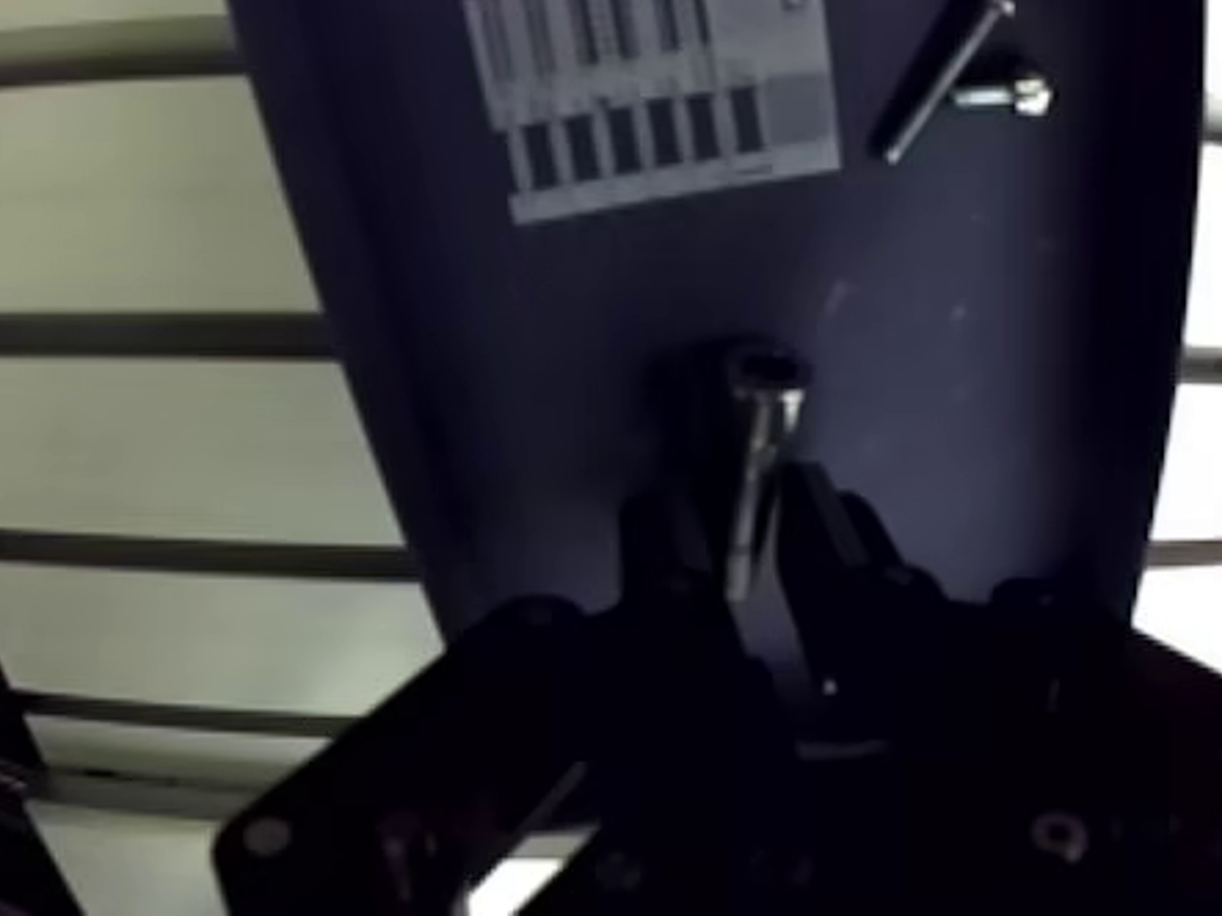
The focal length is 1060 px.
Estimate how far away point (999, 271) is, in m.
0.165
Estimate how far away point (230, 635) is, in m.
0.213
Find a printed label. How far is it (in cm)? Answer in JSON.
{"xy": [652, 81], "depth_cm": 14.6}
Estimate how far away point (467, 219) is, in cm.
15.7
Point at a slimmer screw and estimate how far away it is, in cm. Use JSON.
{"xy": [947, 67], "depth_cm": 14.2}
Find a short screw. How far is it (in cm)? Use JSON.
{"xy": [1005, 92], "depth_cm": 14.2}
